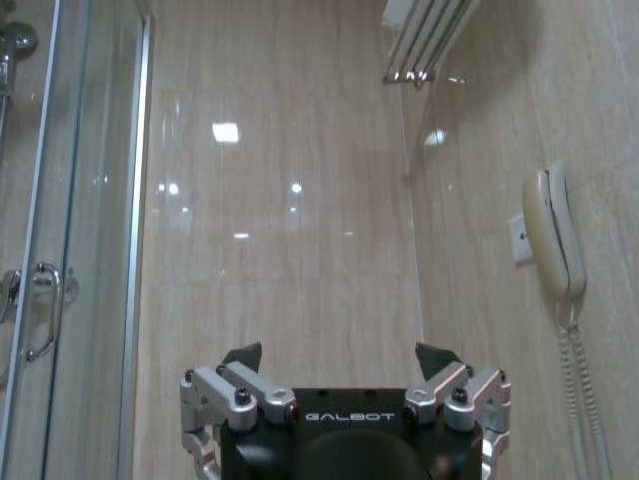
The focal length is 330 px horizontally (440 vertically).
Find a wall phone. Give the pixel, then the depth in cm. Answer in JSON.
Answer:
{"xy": [556, 233], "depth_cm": 64.4}

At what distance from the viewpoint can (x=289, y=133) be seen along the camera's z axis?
4.275 feet

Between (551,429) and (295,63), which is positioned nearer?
(551,429)

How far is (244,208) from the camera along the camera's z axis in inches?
47.85

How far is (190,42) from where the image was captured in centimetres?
129.2

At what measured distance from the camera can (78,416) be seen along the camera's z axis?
98.4cm

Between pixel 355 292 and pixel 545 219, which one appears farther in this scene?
pixel 355 292

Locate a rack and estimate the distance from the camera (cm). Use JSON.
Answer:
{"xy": [424, 38], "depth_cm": 100.9}

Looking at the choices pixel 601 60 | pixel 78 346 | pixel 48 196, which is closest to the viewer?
pixel 601 60

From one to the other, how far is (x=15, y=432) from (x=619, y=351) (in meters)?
1.148

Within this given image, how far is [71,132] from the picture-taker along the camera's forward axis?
79.4 cm

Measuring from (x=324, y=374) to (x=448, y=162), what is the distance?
698mm

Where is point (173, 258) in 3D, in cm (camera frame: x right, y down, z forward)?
(-53.2, 4.3, 113.7)

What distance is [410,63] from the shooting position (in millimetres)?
1089

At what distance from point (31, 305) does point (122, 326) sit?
37.5 centimetres

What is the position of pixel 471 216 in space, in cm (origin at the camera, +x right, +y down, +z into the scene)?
(44.4, -5.8, 97.2)

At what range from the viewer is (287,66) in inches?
53.38

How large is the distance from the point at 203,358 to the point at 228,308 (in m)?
0.148

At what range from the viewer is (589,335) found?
61.8 cm
